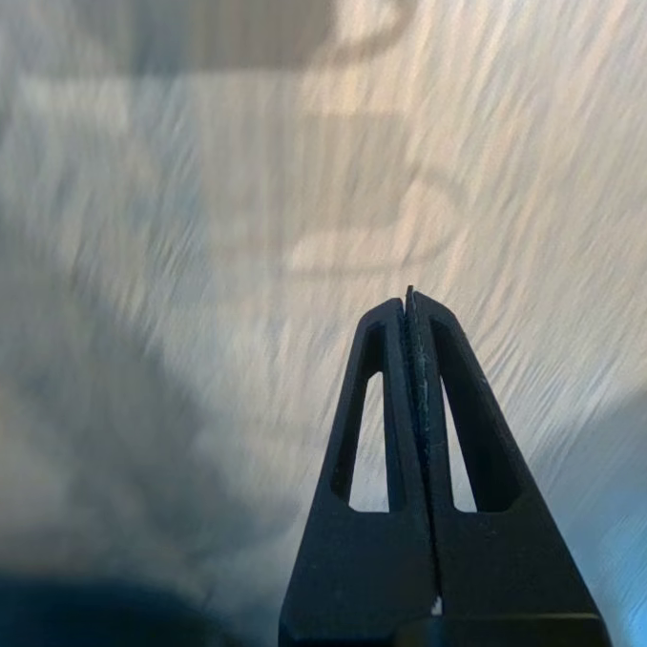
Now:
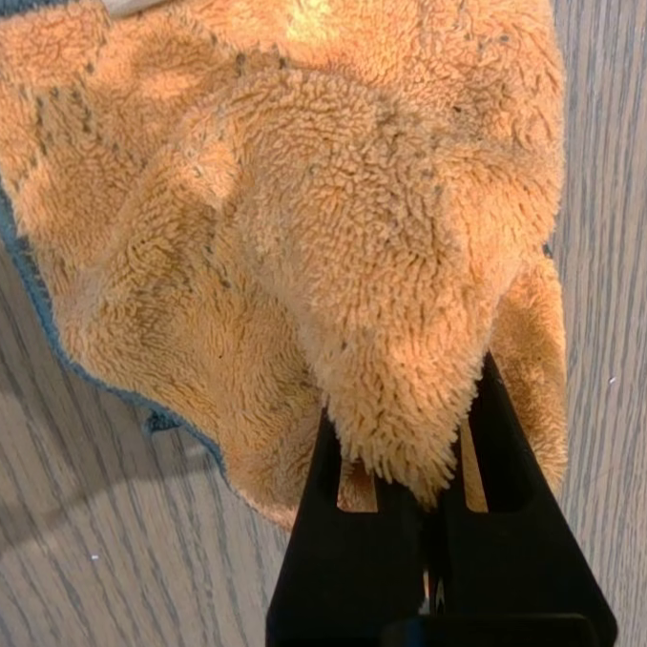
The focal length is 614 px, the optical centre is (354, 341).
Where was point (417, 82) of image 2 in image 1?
out of view
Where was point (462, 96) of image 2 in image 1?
out of view
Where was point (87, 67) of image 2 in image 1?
out of view
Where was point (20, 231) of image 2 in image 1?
out of view
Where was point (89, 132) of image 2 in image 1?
out of view
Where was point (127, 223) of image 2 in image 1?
out of view
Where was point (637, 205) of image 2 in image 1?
out of view
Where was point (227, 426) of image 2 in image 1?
out of view
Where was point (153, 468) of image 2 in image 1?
out of view
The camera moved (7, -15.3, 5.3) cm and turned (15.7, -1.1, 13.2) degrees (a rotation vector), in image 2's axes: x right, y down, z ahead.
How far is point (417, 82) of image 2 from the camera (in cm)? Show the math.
Match in image 1: out of view, so can't triangulate
Depth by eye ≈ 12.0 cm
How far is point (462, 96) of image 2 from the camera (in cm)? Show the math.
Match in image 1: out of view, so can't triangulate
Depth by eye ≈ 11.9 cm
